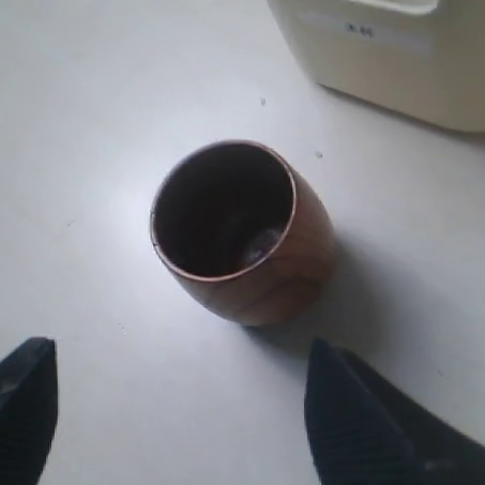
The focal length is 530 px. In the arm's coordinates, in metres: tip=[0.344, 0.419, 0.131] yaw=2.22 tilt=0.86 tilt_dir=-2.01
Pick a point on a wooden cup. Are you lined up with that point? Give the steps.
Wooden cup: at (242, 230)
Where the gripper would land if it went straight down: (330, 415)
Offset right in the image ~ -0.035 m
Offset up in the image ~ 0.093 m
Image right, in the arm's axes = (cos(yaw), sin(yaw)) = (cos(2.22), sin(2.22)) = (-0.605, 0.797)
Image up, in the arm's axes = (-sin(yaw), cos(yaw)) = (-0.797, -0.605)
Move = offset right * image right + offset up * image up = -0.035 * (-0.605, 0.797) + 0.093 * (-0.797, -0.605) = (-0.053, -0.084) m
Goal = tip + move = (0.344, 0.419) + (-0.053, -0.084) = (0.291, 0.335) m
Distance to move = sqrt((-0.053)**2 + (-0.084)**2) = 0.099 m
Lined up (within 0.02 m)? 0.099 >= 0.02, so no
